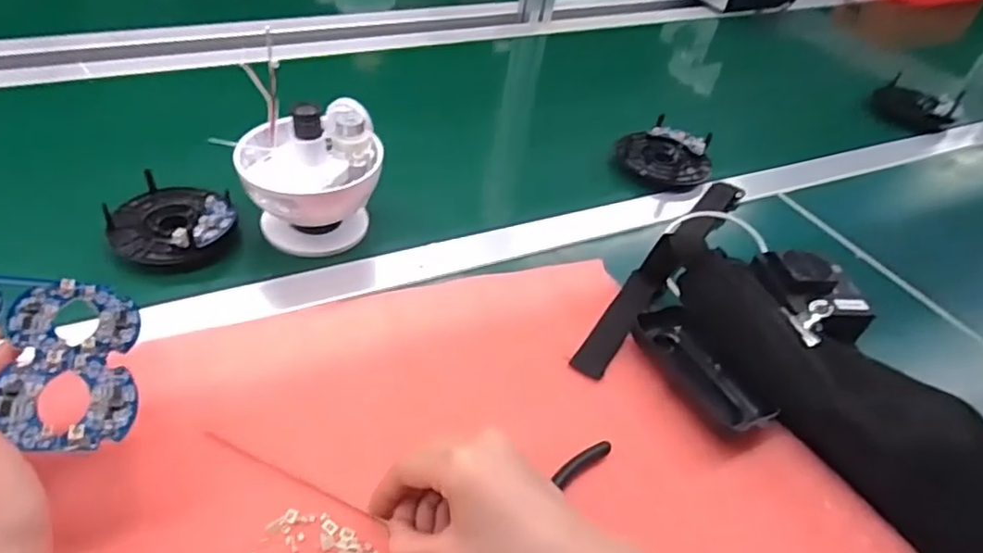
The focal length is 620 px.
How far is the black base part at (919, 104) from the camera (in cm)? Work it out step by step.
Endpoints: (871, 92), (957, 121)
Actual size ≈ 13.1 cm
Size in the image = √((957 - 871)² + (121 - 92)²) = 91 px
Depth = focal length × actual size / size in the image = 620 × 13.1 / 91 = 89.3 cm
